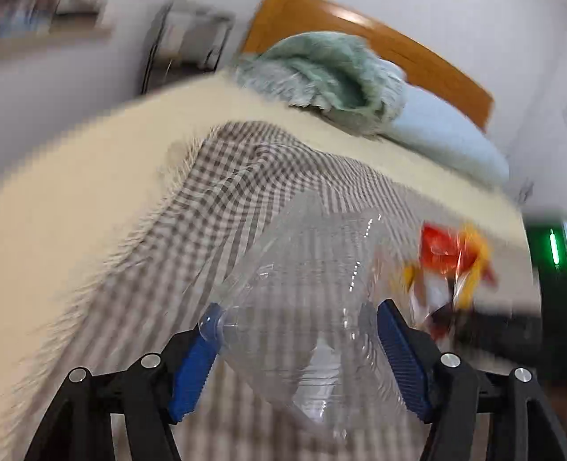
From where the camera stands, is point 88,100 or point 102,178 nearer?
point 102,178

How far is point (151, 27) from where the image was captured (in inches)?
44.28

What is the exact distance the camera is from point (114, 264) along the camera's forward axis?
0.579ft

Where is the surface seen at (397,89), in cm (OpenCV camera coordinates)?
(36.2, -46.3, 74.7)

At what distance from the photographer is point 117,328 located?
141 mm

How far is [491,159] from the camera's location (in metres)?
0.98

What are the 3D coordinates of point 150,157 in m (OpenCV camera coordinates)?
(-0.170, -0.094, 0.312)

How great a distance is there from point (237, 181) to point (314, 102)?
60.4 centimetres

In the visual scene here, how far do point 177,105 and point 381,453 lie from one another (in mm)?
633

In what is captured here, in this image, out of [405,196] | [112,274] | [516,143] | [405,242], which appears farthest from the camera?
[516,143]

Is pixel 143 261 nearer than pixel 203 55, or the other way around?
pixel 143 261

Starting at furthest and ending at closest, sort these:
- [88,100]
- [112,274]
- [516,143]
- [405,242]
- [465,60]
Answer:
[516,143] → [465,60] → [88,100] → [405,242] → [112,274]

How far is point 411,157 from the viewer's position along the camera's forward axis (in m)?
0.87

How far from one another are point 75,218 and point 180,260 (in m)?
0.11

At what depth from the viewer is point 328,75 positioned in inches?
28.95

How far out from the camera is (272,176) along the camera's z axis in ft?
1.07

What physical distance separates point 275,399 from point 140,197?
221 mm

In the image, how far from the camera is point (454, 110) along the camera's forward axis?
103.3cm

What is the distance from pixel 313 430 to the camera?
5.02 inches

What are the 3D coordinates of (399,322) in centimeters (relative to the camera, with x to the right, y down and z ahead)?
(4.1, 3.3, 8.8)

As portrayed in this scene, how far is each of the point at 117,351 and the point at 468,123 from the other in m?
1.44

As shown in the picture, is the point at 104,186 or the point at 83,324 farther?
the point at 104,186

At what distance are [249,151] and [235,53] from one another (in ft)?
4.75
